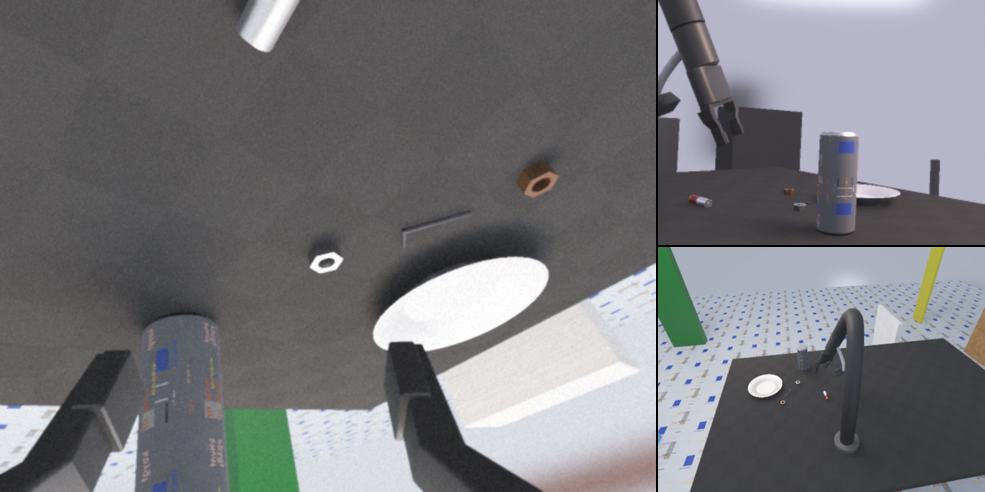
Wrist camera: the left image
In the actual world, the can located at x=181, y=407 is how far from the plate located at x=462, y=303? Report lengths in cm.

26.3

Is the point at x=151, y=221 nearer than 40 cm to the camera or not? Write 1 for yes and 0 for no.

1

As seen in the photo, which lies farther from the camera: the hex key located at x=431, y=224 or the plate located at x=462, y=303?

plate

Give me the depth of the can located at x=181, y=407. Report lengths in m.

0.241

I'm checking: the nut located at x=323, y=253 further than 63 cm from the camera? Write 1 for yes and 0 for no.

0

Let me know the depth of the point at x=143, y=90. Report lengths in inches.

6.1

